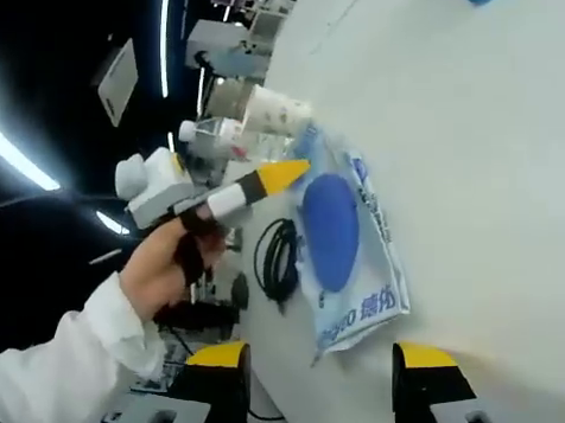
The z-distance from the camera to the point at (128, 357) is 19 cm.
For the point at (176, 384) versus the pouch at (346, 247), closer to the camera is the point at (176, 384).
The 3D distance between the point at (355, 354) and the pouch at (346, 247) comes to 8 cm.
